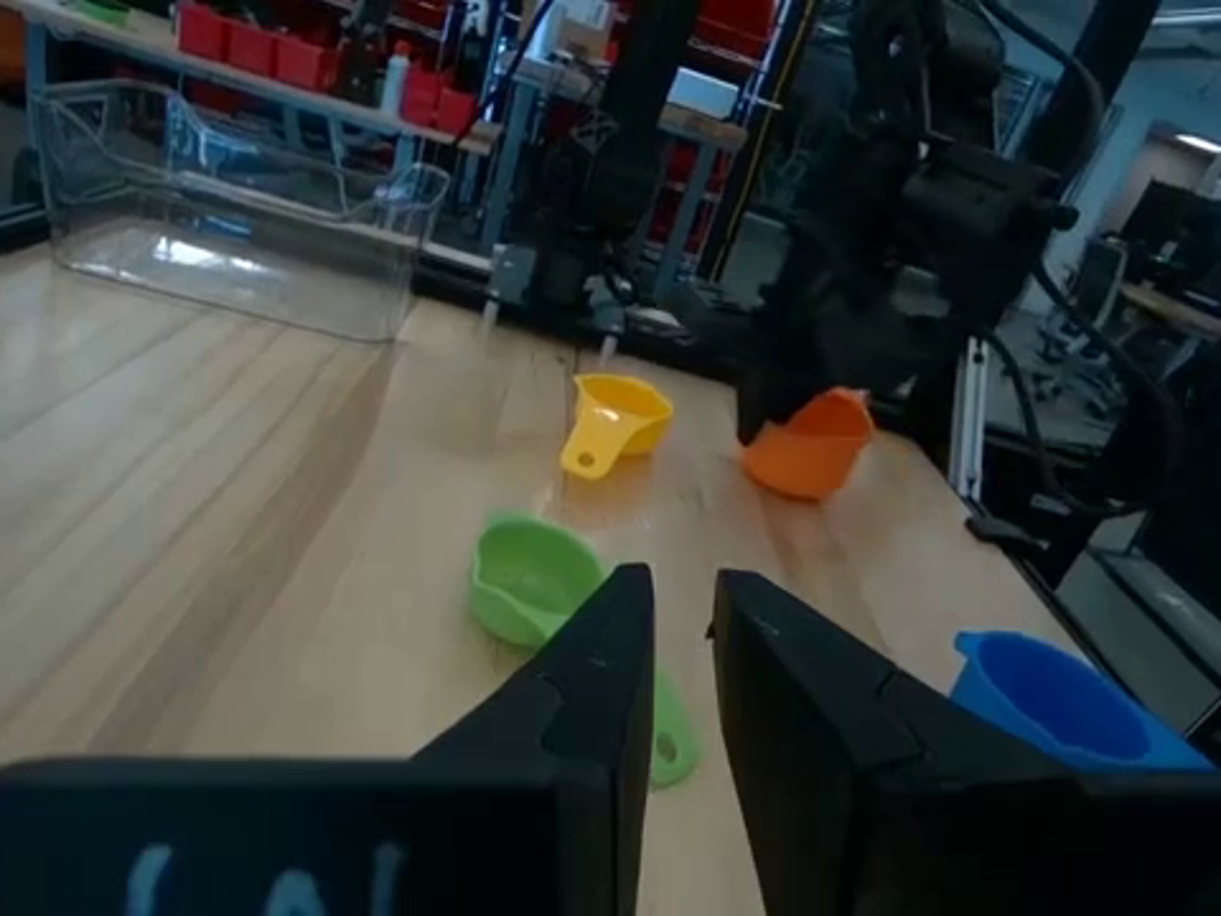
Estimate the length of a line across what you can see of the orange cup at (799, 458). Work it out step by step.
Actual span ≈ 9.4 cm
Edge pixels: (757, 482), (870, 420)
Span in pixels = √((870 − 757)² + (482 − 420)²) = 129 px
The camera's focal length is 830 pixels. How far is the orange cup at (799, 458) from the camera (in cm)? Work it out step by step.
Distance = focal length × actual span ÷ span in pixels = 830 × 9.4 ÷ 129 = 60.5 cm
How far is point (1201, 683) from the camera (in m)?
2.667
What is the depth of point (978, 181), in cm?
42.2
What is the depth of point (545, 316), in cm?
72.8
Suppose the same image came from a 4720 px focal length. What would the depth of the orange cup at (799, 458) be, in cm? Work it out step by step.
Distance = focal length × actual span ÷ span in pixels = 4720 × 9.4 ÷ 129 = 343.9 cm
